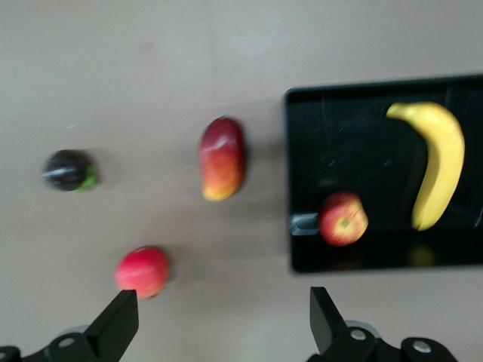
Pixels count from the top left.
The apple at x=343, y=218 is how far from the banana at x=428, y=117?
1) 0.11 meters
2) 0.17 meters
2)

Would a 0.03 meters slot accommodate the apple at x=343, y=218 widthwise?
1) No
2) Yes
1)

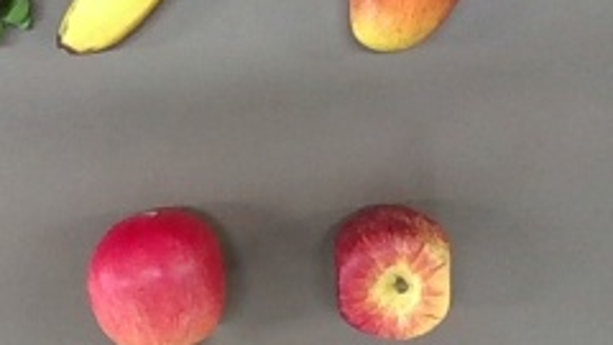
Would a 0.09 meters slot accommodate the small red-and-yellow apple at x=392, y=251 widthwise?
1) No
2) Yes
2)

